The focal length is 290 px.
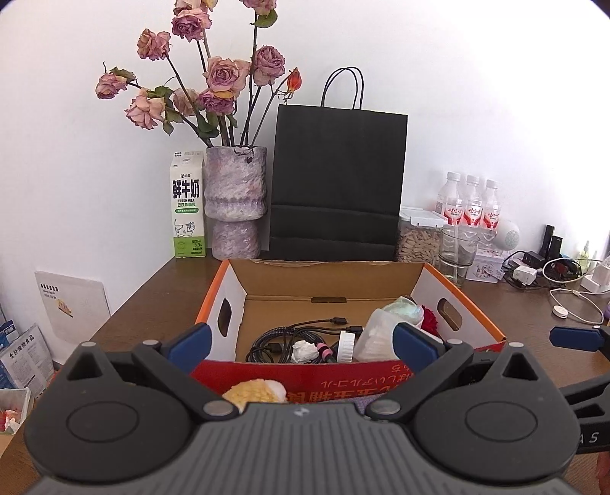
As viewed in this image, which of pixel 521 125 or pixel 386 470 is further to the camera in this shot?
pixel 521 125

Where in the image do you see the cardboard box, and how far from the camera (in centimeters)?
(463, 304), 33.1 centimeters

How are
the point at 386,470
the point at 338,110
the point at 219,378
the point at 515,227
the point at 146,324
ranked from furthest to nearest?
the point at 515,227 > the point at 338,110 > the point at 146,324 > the point at 219,378 > the point at 386,470

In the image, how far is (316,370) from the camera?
0.221 meters

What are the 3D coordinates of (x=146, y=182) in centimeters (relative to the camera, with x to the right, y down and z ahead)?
(-40.0, -18.6, 63.4)

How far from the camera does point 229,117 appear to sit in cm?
44.7

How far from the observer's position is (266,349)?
32.0 centimetres

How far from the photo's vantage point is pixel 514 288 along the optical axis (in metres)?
0.518

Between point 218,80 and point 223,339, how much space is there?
37.6 cm

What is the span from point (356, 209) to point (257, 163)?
210 millimetres

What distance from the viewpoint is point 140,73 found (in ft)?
1.734

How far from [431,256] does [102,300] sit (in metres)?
0.972

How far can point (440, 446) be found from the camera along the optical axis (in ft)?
0.140

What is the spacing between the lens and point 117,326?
34.2cm

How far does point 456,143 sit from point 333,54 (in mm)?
357

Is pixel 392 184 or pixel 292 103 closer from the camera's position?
pixel 392 184

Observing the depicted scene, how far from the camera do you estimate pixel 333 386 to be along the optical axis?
23.2cm

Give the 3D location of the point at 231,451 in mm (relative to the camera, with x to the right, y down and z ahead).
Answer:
(-14, 38, 44)
